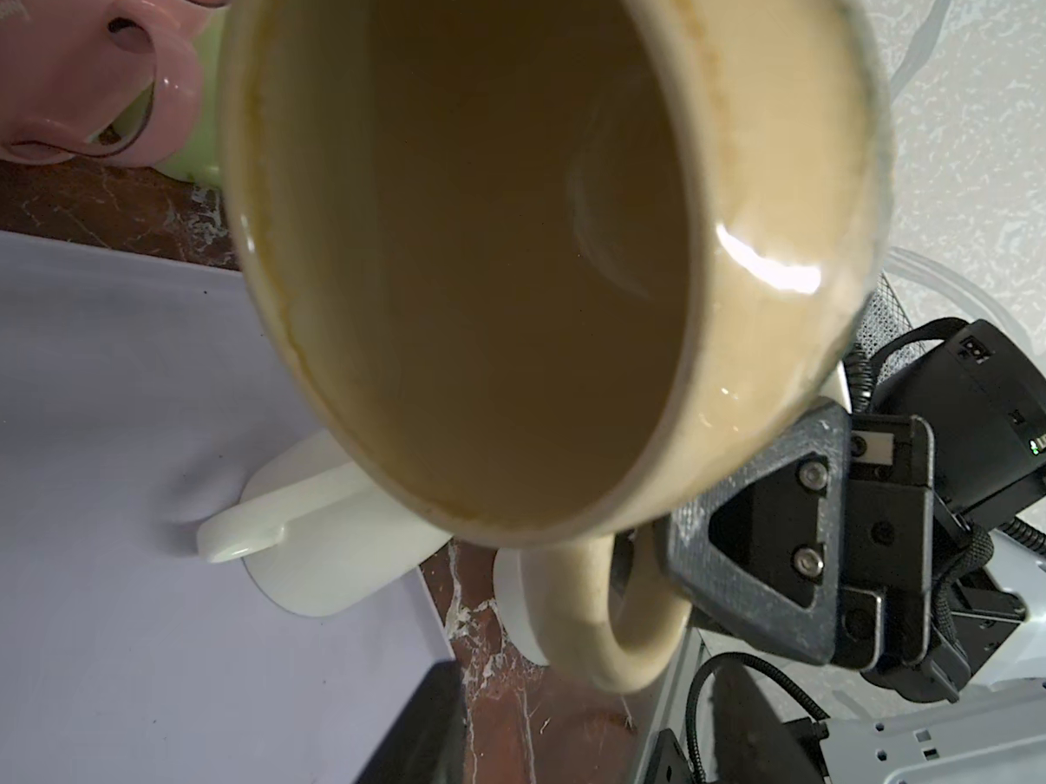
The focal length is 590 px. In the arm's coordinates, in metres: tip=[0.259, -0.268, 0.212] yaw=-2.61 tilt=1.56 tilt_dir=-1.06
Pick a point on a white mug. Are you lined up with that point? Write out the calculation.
White mug: at (324, 546)
Spot straight below the gripper: below the picture
Offset right in the picture: about 0.019 m
Offset up in the picture: about 0.136 m
Picture right, in the arm's axes = (cos(yaw), sin(yaw)) = (cos(-2.61), sin(-2.61)) = (-0.862, -0.507)
Picture up, in the arm's axes = (-sin(yaw), cos(yaw)) = (0.507, -0.862)
Move = offset right * picture right + offset up * picture up = 0.019 * (-0.862, -0.507) + 0.136 * (0.507, -0.862) = (0.053, -0.127) m
Goal = tip + move = (0.259, -0.268) + (0.053, -0.127) = (0.312, -0.395) m
Length of the move = sqrt(0.053^2 + (-0.127)^2) = 0.138 m
Lined up (within 0.02 m)? 0.138 >= 0.02, so no
